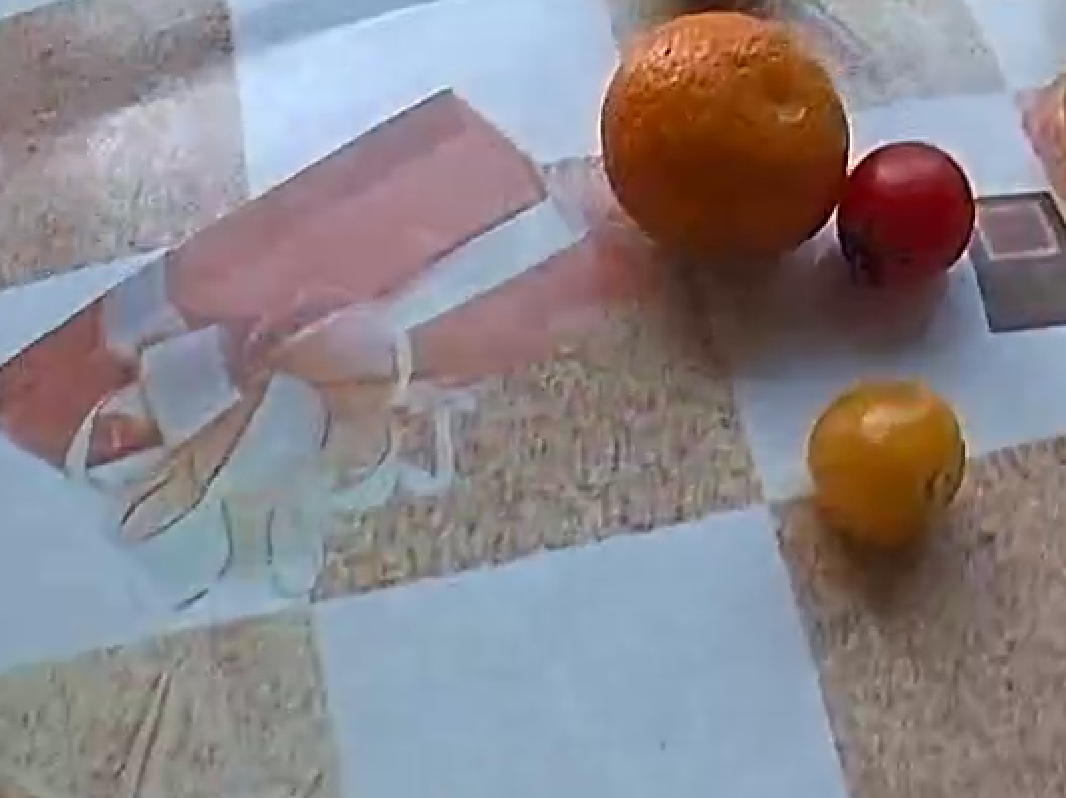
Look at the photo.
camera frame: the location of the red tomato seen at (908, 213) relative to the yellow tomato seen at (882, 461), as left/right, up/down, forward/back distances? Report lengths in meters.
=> Right by 0.008 metres, up by 0.037 metres, forward by 0.013 metres
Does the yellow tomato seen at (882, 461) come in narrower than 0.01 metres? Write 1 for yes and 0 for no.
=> 0
